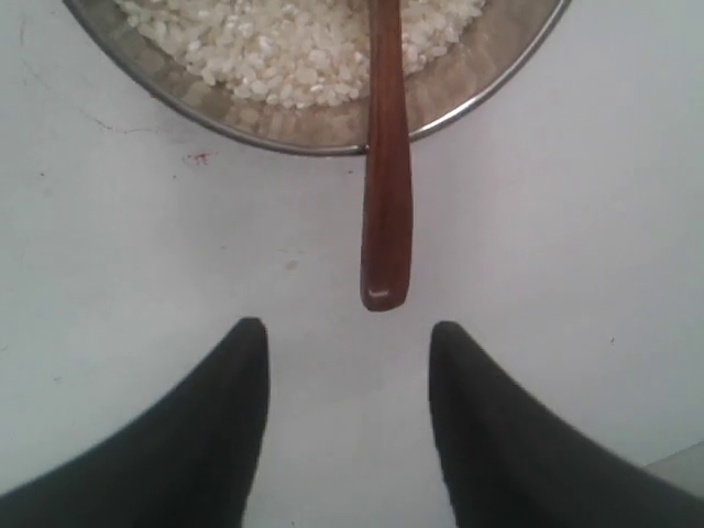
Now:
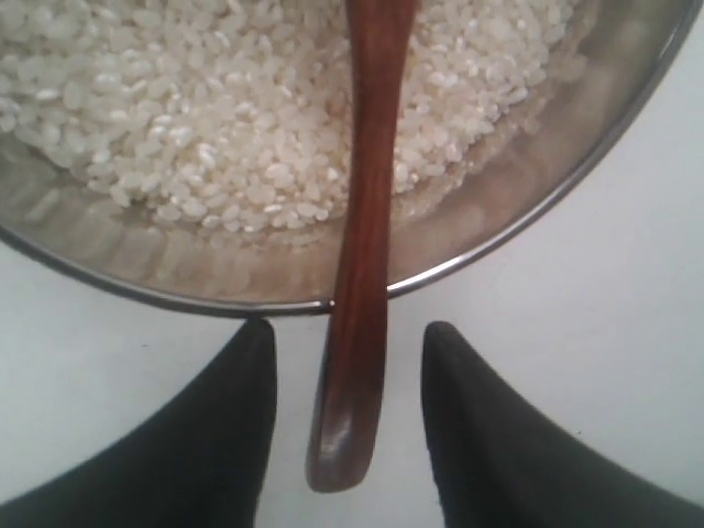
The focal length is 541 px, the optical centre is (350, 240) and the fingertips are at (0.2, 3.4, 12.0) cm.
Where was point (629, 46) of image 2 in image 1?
out of view
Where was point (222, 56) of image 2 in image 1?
out of view
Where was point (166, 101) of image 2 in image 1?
[234, 5]
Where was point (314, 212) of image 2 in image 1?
[347, 91]
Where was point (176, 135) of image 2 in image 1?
[243, 29]
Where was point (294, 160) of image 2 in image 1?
[328, 46]
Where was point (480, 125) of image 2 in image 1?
[470, 10]
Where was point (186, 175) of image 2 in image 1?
[252, 60]
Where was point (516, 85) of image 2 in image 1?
out of view
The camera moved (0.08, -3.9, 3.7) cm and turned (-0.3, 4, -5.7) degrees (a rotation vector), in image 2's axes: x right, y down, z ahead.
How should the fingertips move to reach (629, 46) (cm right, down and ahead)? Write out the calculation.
Same point in image 1: out of view, so can't triangulate
Depth ≈ 10.7 cm
Right of the camera = (x − centre x) × depth / focal length = (629 − 350) × 10.7 / 541 = 5.5 cm
Down from the camera = (y − centre y) × depth / focal length = (46 − 240) × 10.7 / 541 = -3.8 cm
Offset = (right, down, depth) − fingertips = (5.5, -3.8, 10.7) − (0.2, 3.4, 12.0) = (5.3, -7.2, -1.3) cm
Between the fingers? no
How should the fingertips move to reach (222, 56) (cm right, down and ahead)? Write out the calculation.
Same point in image 1: out of view, so can't triangulate
Depth ≈ 10.4 cm
Right of the camera = (x − centre x) × depth / focal length = (222 − 350) × 10.4 / 541 = -2.5 cm
Down from the camera = (y − centre y) × depth / focal length = (56 − 240) × 10.4 / 541 = -3.5 cm
Offset = (right, down, depth) − fingertips = (-2.5, -3.5, 10.4) − (0.2, 3.4, 12.0) = (-2.7, -6.9, -1.6) cm
Between the fingers? no
